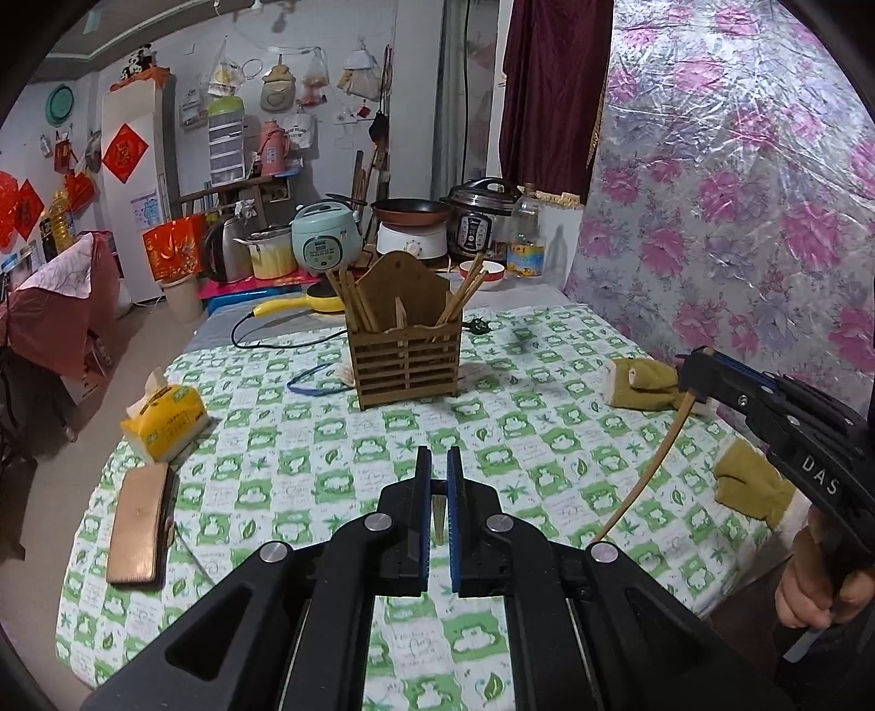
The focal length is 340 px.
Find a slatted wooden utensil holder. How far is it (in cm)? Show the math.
Location: (405, 361)
Opposite edges: (393, 252), (415, 397)
Span in pixels = √((415 − 393)² + (397 − 252)²) = 147 px
Real span ≈ 19.8 cm
Distance from the camera = focal length × real span ÷ span in pixels = 340 × 19.8 ÷ 147 = 45.8 cm
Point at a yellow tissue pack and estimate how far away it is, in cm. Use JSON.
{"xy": [171, 418], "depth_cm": 33.2}
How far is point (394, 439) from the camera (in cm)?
40.5
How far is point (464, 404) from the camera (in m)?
0.464
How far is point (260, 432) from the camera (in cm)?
39.9
